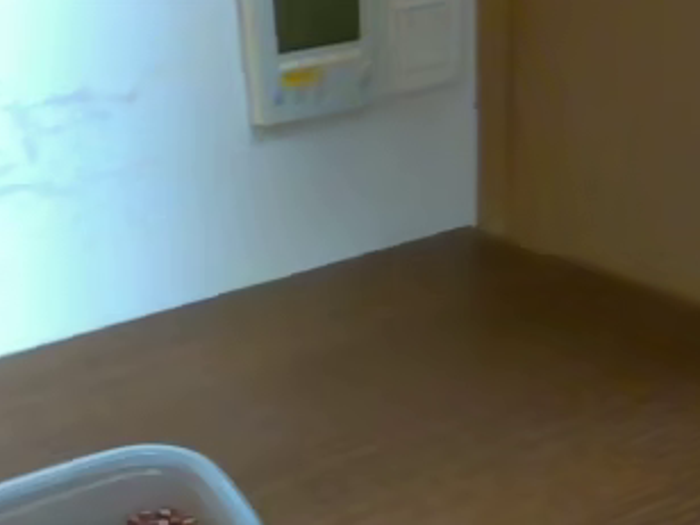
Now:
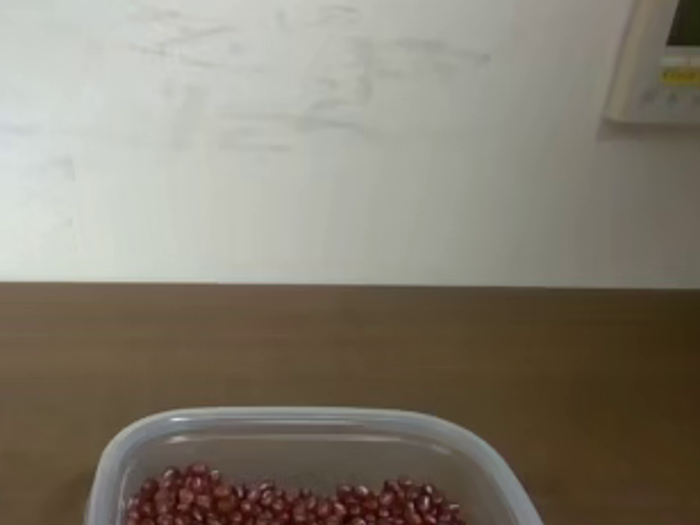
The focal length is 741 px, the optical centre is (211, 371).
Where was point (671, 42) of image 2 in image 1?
[281, 50]
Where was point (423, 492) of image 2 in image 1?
[160, 516]
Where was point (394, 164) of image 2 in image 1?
[82, 211]
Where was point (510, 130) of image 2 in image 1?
[176, 155]
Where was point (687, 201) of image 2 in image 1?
[343, 178]
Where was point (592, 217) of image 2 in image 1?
[272, 212]
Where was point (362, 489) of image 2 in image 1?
out of view
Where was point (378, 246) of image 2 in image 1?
[94, 290]
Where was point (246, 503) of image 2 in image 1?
out of view
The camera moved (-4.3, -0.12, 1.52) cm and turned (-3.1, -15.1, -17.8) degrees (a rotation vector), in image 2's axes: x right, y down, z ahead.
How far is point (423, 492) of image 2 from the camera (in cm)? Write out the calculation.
Same point in image 1: (160, 516)
Lens distortion: small
Corrected for the turn = (160, 516) rotated by (3.1, 15.1, 17.8) degrees = (317, 484)
Parallax in x = 317 - 423 = -106 px
Pixels from centre = 317 - 211 = 106 px
Depth = (focal length * move right - pixels from centre * move ahead) / parallax = (741 * (-4.3) - 106 * 1.52) / (-106) = (-3186.3 - 161.12) / (-106) = -3347.42 / (-106) = 31.6 cm
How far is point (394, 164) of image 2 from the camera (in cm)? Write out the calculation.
Same point in image 1: (82, 211)
Lens distortion: small
Corrected for the turn = (82, 211) rotated by (3.1, 15.1, 17.8) degrees = (337, 167)
Parallax in x = 337 - 394 = -57 px
Pixels from centre = 337 - 211 = 126 px
Depth = (focal length * move right - pixels from centre * move ahead) / parallax = (741 * (-4.3) - 126 * 1.52) / (-57) = (-3186.3 - 191.52) / (-57) = -3377.82 / (-57) = 59.3 cm
